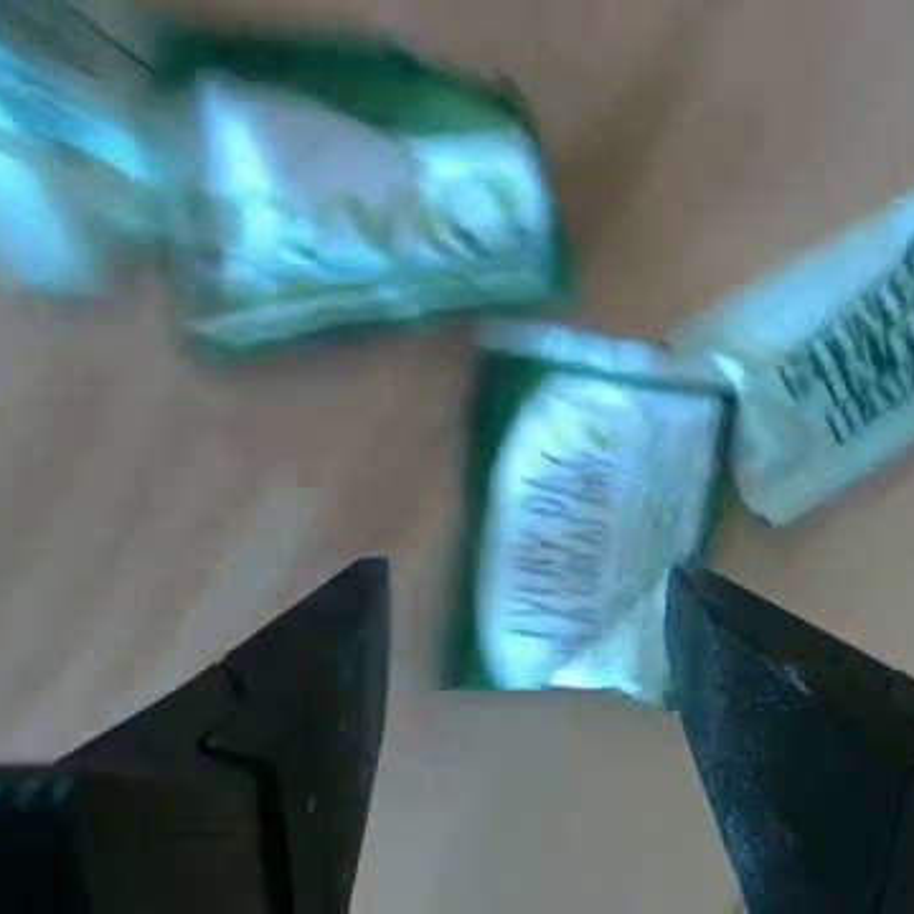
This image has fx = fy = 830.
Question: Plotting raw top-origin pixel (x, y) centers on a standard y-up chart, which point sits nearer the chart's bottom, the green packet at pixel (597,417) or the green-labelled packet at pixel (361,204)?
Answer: The green-labelled packet

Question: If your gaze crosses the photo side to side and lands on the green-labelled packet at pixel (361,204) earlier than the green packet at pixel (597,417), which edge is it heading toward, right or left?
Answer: Right

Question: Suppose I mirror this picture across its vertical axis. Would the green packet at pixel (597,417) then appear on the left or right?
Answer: Left

